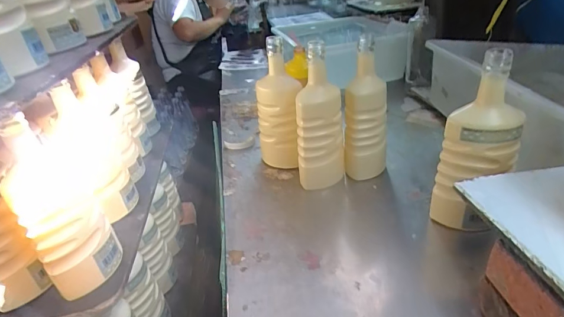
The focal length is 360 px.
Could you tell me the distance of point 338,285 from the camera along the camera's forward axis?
1.548 ft

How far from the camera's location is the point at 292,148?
0.729 metres

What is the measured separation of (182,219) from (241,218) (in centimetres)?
45.5

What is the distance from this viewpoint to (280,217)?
0.606 m

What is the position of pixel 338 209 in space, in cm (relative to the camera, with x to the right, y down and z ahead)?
(9.7, 8.7, 62.0)

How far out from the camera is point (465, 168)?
0.500 metres

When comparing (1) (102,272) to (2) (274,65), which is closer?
(1) (102,272)

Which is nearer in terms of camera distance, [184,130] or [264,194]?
[264,194]

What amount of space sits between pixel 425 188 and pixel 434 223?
81 mm

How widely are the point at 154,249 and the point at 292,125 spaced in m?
0.390

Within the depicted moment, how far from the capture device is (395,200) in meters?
0.625

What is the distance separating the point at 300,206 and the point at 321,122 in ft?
0.493

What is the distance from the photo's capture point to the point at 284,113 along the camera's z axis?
675 mm

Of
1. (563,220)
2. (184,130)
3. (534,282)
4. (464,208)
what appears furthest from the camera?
(184,130)

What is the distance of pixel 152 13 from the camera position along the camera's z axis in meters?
1.353

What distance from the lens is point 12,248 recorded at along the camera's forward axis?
0.437 metres

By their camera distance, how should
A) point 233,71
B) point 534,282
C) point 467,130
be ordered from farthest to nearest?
point 233,71
point 467,130
point 534,282

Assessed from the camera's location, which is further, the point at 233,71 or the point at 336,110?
the point at 233,71

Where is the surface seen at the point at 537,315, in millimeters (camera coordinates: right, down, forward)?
(229, 141, 323)

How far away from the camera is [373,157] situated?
66.1 cm

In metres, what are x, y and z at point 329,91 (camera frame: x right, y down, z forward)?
(0.078, -0.110, 0.590)

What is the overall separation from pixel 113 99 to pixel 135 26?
1.085 metres

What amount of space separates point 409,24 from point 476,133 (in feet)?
1.801
